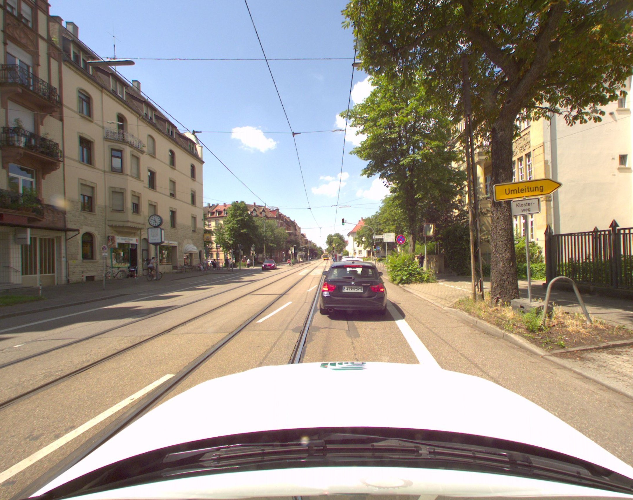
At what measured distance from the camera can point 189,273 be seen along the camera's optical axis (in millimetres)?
34080

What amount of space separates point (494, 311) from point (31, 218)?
23.4 m

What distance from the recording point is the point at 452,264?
58.2 ft

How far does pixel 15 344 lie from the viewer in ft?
19.9

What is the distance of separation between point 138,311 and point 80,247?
649 inches

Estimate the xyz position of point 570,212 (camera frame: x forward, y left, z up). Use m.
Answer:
(17.22, -16.66, 2.40)

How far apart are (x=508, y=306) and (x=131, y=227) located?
2760 centimetres

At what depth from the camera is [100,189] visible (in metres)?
23.5

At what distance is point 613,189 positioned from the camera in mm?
17151

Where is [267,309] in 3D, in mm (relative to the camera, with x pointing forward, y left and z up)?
(8662, 1436, -1772)

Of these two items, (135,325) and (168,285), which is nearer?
(135,325)

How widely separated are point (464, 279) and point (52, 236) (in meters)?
25.6

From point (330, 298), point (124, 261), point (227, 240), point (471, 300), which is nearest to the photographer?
point (330, 298)

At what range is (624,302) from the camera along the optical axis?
6817mm

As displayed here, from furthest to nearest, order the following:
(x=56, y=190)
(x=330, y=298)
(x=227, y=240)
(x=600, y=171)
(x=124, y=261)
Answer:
(x=227, y=240) → (x=124, y=261) → (x=56, y=190) → (x=600, y=171) → (x=330, y=298)

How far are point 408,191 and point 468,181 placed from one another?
26.2 feet

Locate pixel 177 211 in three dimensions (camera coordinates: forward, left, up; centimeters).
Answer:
(3495, 1617, 443)

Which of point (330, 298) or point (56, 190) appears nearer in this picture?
point (330, 298)

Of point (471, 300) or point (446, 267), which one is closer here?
point (471, 300)

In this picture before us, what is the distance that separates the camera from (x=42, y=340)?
621cm

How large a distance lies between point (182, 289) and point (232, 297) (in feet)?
21.7

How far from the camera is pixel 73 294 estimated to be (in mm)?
15609

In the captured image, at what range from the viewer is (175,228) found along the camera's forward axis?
34.3 metres
